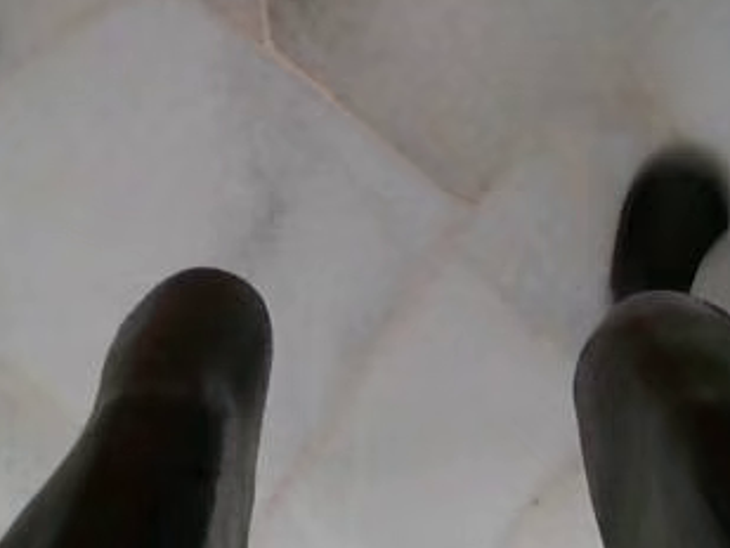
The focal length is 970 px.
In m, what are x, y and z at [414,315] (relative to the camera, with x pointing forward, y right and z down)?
(0.633, 0.032, 0.028)

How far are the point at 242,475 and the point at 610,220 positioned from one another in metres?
0.556

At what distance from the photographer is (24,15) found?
2.117 ft

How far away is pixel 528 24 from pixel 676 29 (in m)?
0.094

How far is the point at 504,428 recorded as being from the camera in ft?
2.071

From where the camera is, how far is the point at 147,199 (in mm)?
646

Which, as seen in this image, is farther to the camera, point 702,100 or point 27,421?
point 27,421

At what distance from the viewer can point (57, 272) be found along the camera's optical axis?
657mm

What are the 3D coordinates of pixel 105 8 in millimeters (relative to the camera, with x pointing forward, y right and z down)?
(639, -175, -178)

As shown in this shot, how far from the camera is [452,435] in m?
0.635

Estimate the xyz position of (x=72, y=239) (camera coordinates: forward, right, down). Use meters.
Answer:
(0.654, -0.203, -0.023)

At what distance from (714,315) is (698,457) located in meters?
0.023

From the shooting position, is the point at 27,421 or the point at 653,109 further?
the point at 27,421

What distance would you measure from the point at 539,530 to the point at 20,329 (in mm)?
385

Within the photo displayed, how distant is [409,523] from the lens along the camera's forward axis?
64.2 centimetres

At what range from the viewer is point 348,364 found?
0.640 metres

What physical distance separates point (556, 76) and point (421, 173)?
0.106 meters

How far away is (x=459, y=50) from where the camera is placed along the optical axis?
2.033ft

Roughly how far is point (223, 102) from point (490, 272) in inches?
8.28

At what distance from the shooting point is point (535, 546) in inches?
24.96
